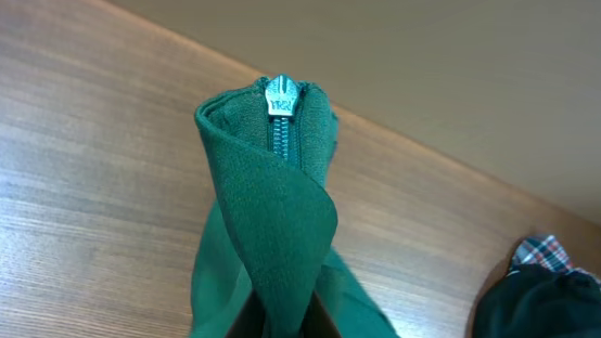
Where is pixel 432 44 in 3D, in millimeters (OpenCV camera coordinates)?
(147, -139, 400)

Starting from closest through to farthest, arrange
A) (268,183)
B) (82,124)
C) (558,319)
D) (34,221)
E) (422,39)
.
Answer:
(268,183) < (34,221) < (82,124) < (422,39) < (558,319)

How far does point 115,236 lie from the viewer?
0.345 meters

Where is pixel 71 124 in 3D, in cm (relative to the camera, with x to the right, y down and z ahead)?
(-24.0, -4.7, 35.7)

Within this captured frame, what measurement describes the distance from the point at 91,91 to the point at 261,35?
205mm

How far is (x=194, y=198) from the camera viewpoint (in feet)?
1.291

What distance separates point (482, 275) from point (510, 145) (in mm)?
210

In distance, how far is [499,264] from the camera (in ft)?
1.952

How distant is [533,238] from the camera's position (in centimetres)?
64.2

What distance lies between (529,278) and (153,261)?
55.3cm

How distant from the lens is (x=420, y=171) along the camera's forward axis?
1.887 feet

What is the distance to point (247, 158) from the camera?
0.315 feet

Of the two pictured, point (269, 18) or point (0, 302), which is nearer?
point (0, 302)

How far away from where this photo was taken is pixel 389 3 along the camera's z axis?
358mm

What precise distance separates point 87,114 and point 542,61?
49.9 centimetres

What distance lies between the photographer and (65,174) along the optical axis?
0.341m

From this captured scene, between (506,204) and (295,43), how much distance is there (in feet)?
1.610

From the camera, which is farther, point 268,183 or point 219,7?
point 219,7

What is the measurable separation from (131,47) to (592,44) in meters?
0.500

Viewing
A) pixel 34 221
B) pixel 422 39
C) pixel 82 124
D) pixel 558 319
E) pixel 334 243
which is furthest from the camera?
pixel 558 319

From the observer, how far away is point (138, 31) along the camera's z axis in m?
0.423

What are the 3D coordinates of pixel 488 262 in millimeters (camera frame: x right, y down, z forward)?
(308, 154, 584)

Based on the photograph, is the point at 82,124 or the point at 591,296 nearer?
the point at 82,124
